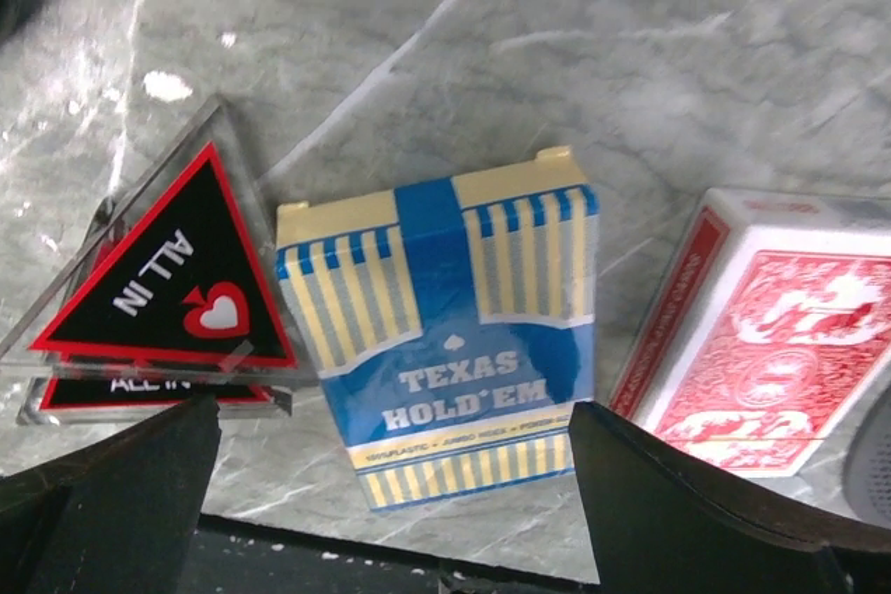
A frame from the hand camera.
Question: Give the lateral move that would center the gripper on the red boxed deck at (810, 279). (Unit: mm)
Answer: right by 98

Question: Teleop check — nudging the hand 39 millimetres forward, would it still be short of the red boxed deck? Return a boolean.
Answer: false

